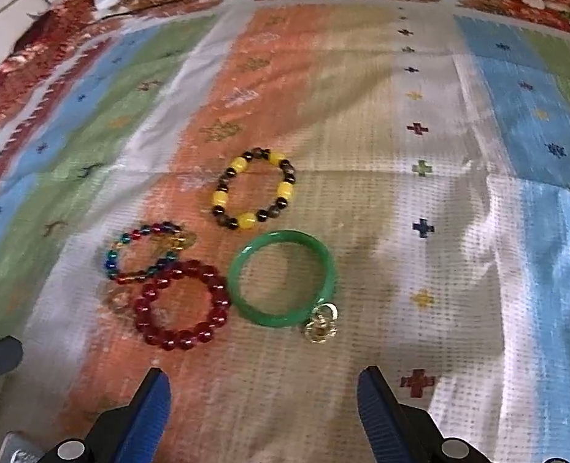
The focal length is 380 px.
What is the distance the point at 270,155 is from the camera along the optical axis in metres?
0.324

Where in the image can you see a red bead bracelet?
(181,313)

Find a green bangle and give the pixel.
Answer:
(284, 276)

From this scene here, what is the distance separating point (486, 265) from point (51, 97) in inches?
26.10

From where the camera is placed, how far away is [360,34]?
0.458 metres

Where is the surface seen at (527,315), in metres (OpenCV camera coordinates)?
(0.160, 0.049, 0.207)

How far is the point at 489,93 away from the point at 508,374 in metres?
0.302

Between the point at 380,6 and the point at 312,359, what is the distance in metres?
0.556

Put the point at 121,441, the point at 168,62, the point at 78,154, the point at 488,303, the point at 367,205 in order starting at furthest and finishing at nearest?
the point at 168,62, the point at 78,154, the point at 367,205, the point at 488,303, the point at 121,441

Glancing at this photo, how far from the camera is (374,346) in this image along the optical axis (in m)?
0.217

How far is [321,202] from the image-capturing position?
289 mm

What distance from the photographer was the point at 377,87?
1.218 feet

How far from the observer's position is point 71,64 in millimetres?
605

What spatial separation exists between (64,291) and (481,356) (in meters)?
0.312

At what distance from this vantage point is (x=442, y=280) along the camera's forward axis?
0.768ft

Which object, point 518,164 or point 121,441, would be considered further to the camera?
point 518,164

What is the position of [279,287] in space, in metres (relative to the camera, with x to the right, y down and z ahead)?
(-0.004, 0.038, 0.251)

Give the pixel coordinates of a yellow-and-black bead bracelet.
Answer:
[254, 187]

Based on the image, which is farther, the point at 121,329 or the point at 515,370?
the point at 121,329

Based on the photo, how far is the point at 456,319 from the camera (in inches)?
8.43

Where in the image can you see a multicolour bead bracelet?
[145, 251]
